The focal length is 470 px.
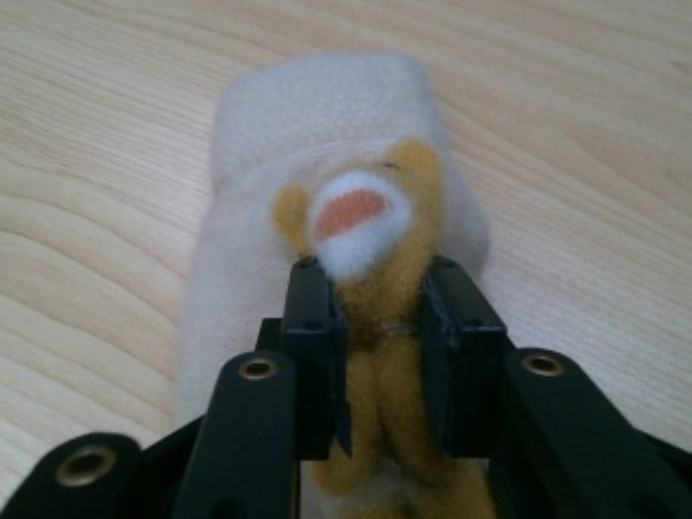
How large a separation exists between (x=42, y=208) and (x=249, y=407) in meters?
0.138

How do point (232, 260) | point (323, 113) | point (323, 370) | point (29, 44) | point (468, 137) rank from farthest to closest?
point (29, 44) > point (468, 137) > point (323, 113) > point (232, 260) > point (323, 370)

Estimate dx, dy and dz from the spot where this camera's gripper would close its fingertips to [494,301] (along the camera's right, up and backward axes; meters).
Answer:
(0.039, -0.006, -0.031)

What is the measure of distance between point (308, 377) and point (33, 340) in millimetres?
107

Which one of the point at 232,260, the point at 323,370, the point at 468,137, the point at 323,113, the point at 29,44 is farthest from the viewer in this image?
the point at 29,44

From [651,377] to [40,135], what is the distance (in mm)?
219

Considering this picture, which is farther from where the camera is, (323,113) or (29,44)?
(29,44)

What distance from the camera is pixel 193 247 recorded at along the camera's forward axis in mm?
150

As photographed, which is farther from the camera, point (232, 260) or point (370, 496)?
point (232, 260)

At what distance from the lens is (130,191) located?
160 mm

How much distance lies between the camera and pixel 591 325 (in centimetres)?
14.0

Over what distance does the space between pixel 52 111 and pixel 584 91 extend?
205 millimetres

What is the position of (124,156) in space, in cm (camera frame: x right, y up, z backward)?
(-8.0, 3.7, -16.7)

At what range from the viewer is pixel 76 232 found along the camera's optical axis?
0.501ft

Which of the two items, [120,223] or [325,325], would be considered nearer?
[325,325]

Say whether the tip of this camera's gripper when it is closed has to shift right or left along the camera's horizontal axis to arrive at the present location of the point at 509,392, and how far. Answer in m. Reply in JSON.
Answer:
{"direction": "right", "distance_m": 0.017}

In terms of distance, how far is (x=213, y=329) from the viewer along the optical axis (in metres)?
0.116

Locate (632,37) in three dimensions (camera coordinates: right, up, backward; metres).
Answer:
(0.118, 0.092, -0.195)

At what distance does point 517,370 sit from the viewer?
6.7cm

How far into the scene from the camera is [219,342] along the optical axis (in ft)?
0.372

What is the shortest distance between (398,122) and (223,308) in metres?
0.080

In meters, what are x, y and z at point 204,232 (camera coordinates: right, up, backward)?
(-0.043, 0.008, -0.141)

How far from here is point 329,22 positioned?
0.655ft

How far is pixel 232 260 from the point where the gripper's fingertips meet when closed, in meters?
0.038

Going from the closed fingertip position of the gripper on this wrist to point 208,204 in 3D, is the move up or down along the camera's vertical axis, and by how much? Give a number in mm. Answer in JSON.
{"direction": "up", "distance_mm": 25}

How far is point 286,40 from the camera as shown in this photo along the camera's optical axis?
19.5cm
